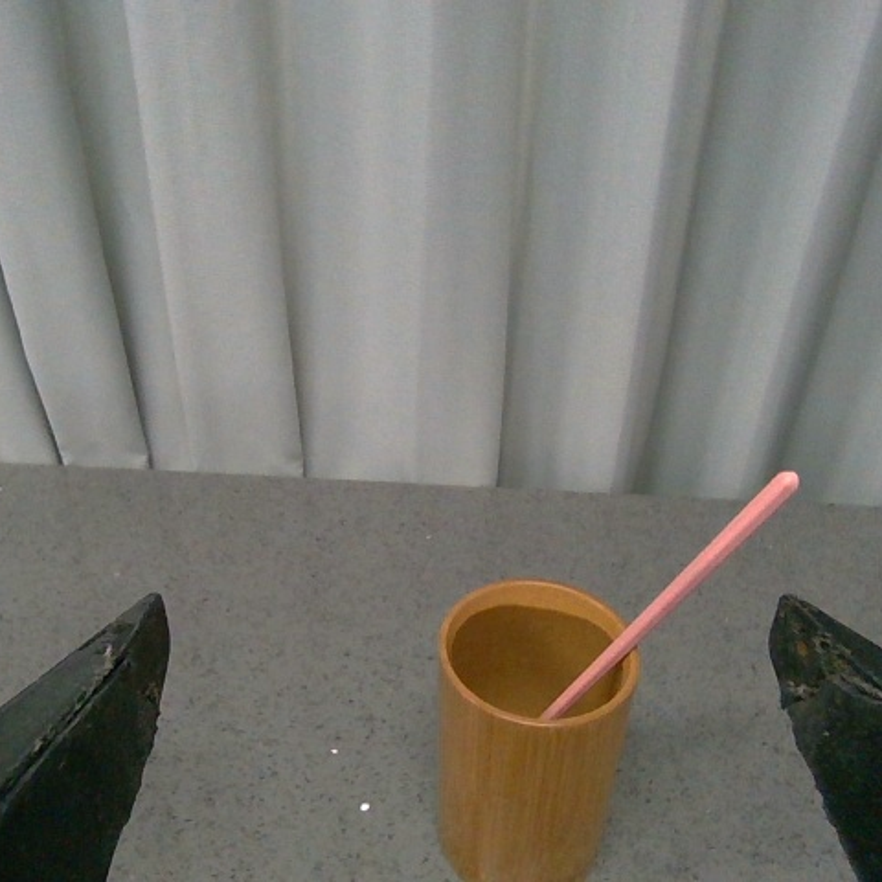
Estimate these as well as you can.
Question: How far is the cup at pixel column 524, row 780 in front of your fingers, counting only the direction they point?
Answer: ~11.2 cm

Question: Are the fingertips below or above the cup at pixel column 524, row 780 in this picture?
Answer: above

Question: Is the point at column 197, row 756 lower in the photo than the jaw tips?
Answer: yes

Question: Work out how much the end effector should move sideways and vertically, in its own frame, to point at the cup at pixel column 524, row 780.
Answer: 4.4 cm to the right / 19.3 cm down

